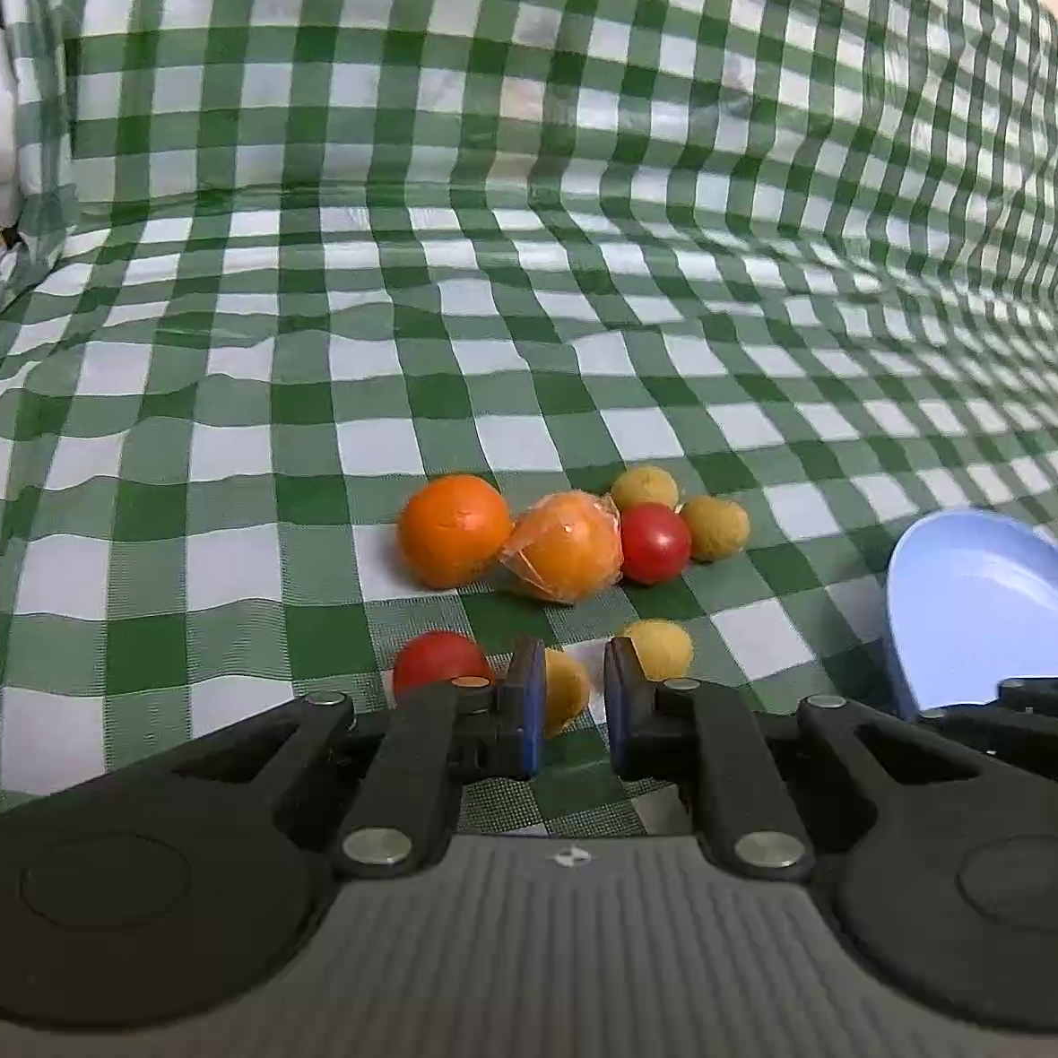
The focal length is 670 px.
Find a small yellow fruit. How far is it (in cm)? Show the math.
Position in the image: (642, 485)
Edges: (609, 490), (676, 486)
Apparent span = sqrt((676 - 609)**2 + (490 - 486)**2) = 67 px
Actual span ~ 2.7 cm
Depth = focal length * actual span / apparent span = 670 * 2.7 / 67 = 27.0 cm
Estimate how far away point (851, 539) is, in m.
0.296
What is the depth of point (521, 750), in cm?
10.3
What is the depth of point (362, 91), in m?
0.377
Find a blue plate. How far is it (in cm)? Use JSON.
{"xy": [986, 602], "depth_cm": 27.9}
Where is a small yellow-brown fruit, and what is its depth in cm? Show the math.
Position in the image: (717, 525)
Edges: (708, 496), (725, 556)
Apparent span = sqrt((725 - 708)**2 + (556 - 496)**2) = 62 px
Actual span ~ 2.5 cm
Depth = focal length * actual span / apparent span = 670 * 2.5 / 62 = 27.0 cm
